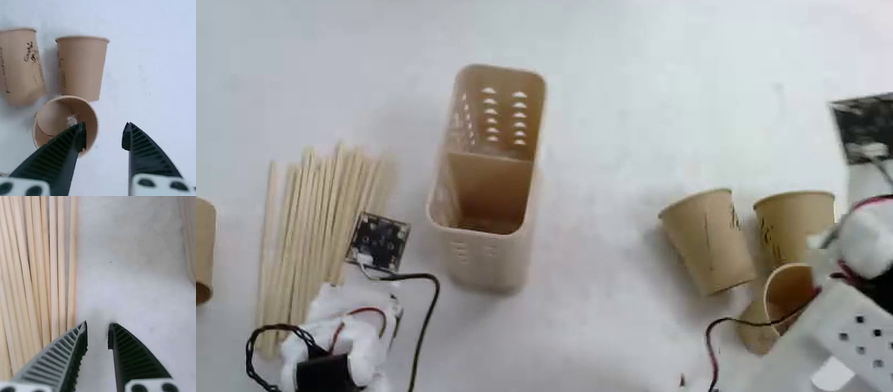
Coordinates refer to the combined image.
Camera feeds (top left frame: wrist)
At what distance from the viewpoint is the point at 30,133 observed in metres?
0.274

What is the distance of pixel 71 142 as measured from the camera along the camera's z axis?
111 millimetres

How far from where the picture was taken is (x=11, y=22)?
0.262 metres

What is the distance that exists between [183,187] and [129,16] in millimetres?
308

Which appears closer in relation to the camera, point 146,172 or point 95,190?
point 146,172

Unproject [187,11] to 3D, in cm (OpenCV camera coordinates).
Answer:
(17.9, -17.2, 36.9)

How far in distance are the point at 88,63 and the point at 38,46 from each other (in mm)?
94

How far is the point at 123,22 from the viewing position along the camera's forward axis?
0.321m

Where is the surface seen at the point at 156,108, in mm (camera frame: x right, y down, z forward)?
(110, 20, 347)

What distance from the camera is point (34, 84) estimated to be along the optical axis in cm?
22.2

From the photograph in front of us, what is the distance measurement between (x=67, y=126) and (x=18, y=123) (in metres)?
0.071

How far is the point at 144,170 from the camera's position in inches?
3.39

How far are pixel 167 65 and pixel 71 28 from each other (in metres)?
0.191

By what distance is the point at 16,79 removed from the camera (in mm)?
208

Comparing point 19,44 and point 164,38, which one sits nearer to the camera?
point 19,44

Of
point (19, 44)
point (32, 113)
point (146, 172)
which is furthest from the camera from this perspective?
point (32, 113)

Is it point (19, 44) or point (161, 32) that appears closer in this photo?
point (19, 44)

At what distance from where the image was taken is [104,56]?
0.803 ft

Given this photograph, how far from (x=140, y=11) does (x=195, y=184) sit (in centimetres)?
36.5

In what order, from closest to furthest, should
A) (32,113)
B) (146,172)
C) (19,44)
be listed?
(146,172) < (19,44) < (32,113)

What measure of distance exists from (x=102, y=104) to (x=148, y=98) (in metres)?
0.091

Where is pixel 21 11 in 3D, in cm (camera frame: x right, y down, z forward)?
(-11.0, -12.4, 26.6)

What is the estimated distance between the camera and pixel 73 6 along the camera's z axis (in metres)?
0.291
